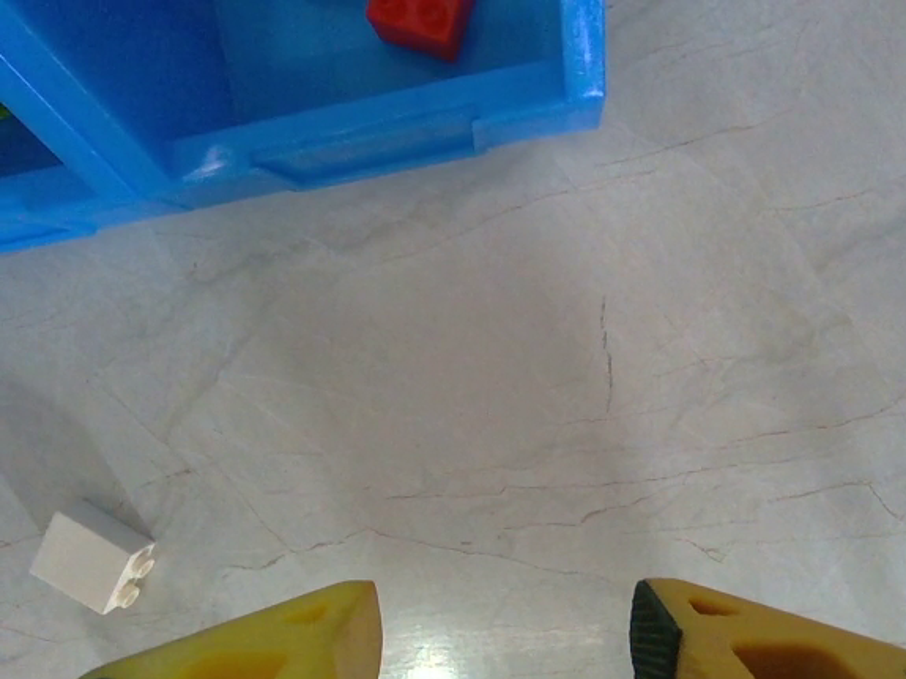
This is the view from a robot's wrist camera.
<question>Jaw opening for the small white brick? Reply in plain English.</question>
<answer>Side to side, the width of the small white brick is about 0.041 meters.</answer>
